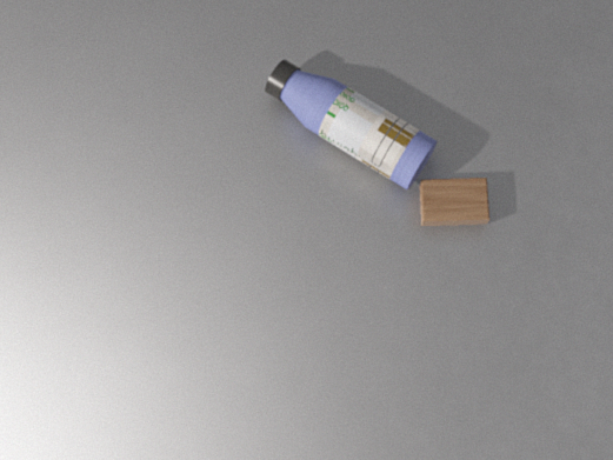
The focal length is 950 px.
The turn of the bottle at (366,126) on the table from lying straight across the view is 33 deg.
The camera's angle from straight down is 12 deg.
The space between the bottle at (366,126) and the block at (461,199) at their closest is 0.005 m.
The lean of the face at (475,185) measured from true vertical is 89 deg.
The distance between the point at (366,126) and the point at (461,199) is 0.090 m.
